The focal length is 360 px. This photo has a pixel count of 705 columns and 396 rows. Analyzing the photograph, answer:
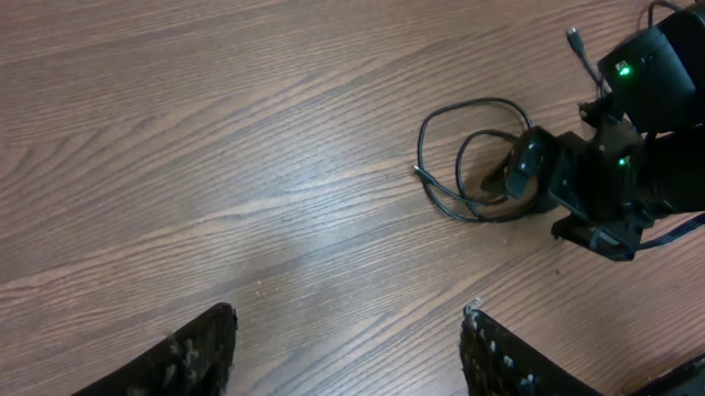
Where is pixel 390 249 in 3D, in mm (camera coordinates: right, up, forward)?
(41, -57, 404)

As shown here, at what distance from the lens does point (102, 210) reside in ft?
1.174

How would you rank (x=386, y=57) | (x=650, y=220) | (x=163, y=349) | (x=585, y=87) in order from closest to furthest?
(x=163, y=349), (x=650, y=220), (x=386, y=57), (x=585, y=87)

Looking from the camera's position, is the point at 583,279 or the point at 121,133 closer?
the point at 121,133

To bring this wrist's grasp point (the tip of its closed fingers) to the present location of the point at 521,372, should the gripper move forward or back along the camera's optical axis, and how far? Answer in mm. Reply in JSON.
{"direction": "back", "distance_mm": 31}

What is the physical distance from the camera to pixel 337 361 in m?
0.379

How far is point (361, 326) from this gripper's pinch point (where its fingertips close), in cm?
31.1

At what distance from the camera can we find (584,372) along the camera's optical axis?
0.426 meters

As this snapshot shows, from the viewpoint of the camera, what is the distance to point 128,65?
38.1cm

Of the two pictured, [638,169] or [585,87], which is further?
[585,87]

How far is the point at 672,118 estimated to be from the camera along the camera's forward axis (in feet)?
0.737

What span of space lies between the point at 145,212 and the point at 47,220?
0.294 ft

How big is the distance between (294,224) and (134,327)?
0.185 meters

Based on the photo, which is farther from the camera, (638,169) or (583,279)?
(583,279)

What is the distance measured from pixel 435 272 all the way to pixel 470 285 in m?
0.046

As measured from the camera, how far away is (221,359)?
0.087 meters

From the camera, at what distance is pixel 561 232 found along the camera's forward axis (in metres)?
0.394

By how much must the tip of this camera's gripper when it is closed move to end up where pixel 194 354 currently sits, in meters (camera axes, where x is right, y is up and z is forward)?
(-0.031, 0.002, -0.024)

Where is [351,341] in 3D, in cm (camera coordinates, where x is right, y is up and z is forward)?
(-0.2, -15.3, 38.4)

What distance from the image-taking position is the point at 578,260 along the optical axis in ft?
1.455

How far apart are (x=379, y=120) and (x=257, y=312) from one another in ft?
0.832

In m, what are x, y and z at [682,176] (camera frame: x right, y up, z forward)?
(0.213, 0.015, 0.230)

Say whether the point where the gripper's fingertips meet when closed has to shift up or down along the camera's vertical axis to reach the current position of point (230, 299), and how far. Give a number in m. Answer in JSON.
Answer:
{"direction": "down", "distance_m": 0.070}

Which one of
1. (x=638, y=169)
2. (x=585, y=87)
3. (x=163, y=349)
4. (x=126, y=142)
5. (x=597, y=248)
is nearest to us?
(x=163, y=349)

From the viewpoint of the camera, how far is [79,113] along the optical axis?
1.202 feet

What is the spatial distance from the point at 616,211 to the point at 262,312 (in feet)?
1.099

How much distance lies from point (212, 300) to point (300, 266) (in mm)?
95
